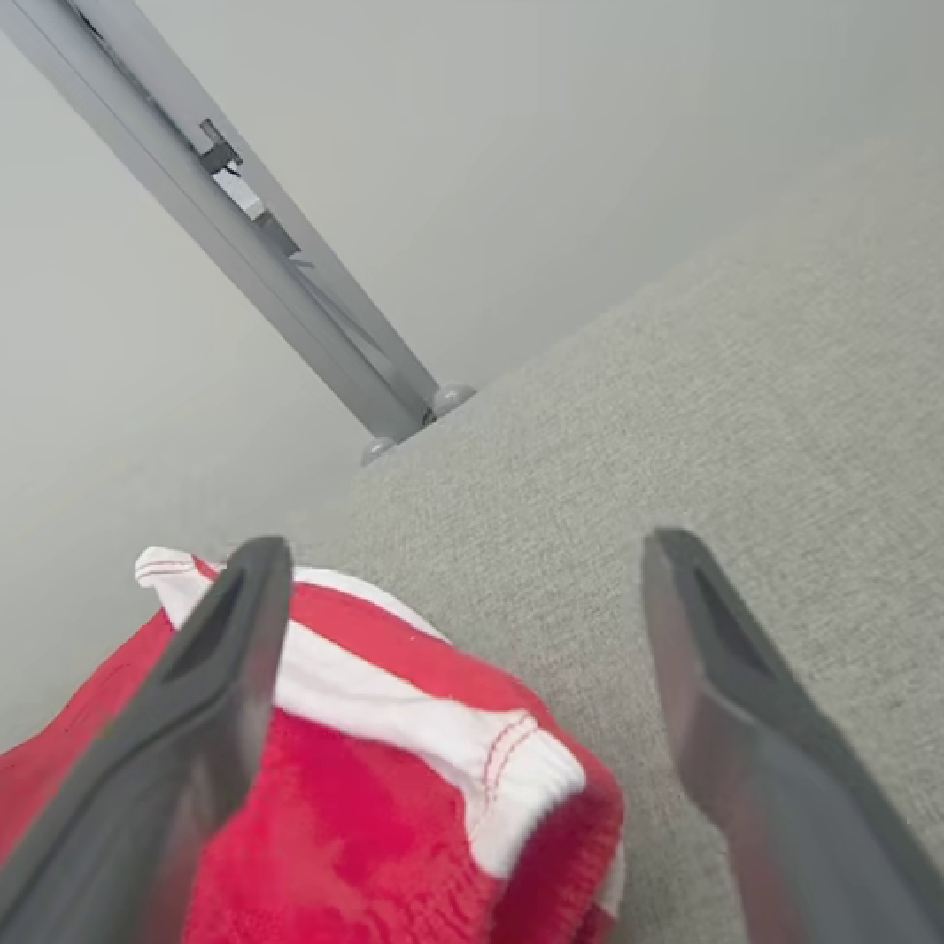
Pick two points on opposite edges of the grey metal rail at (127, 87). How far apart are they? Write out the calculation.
Real size: about 7.3 cm
Edge pixels: (87, 123), (171, 49)
Apparent size = sqrt((171 - 87)^2 + (123 - 49)^2) = 112 px
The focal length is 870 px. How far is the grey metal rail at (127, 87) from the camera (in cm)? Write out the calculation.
Depth = focal length * real size / apparent size = 870 * 7.3 / 112 = 56.7 cm
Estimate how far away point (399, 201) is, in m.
0.60
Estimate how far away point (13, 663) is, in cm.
80.1
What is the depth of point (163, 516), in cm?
72.4
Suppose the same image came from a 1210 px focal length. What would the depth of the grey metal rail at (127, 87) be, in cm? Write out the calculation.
Depth = focal length * real size / apparent size = 1210 * 7.3 / 112 = 78.9 cm
